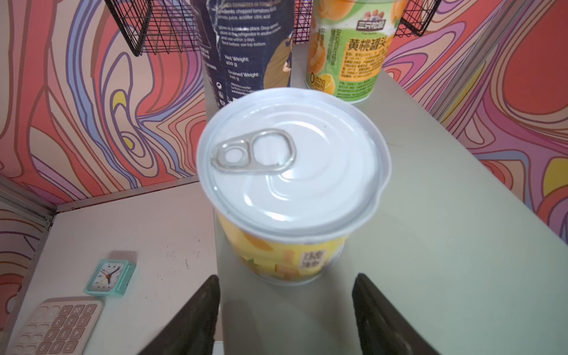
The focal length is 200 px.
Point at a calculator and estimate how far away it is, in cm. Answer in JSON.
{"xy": [56, 330], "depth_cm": 35.3}
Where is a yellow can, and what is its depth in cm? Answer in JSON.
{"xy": [294, 158], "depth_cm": 8.0}
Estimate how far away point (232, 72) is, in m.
0.147
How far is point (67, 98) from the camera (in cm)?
37.2
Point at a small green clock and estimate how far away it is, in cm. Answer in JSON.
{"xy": [109, 280], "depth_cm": 39.7}
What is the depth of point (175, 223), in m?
0.493
